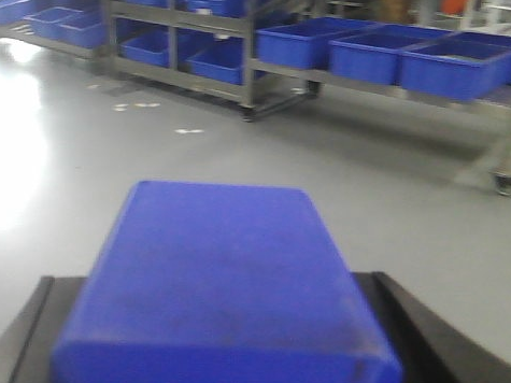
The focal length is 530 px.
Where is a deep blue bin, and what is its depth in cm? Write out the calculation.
Pixel: (221, 322)
Edges: (71, 311), (371, 311)
Size in the image = 371 − 71 = 300 px
True size ≈ 4.7 cm
Distance = focal length × true size ÷ size in the image = 530 × 4.7 ÷ 300 = 8.3 cm
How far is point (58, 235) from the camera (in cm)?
199.5
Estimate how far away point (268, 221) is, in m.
0.111
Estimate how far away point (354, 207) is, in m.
2.175
